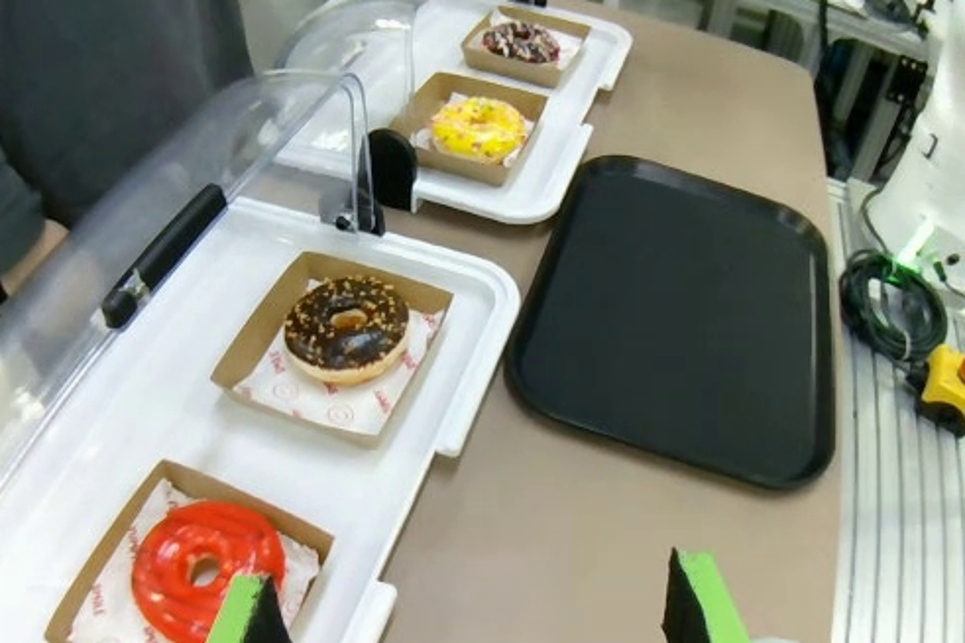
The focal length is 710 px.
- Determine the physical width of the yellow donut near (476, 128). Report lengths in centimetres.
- Approx. 9.2 centimetres
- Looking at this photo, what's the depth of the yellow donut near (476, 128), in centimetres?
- Approx. 67.2 centimetres
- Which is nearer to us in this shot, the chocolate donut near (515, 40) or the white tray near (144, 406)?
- The white tray
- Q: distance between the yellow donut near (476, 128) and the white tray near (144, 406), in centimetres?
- Approx. 40.6 centimetres
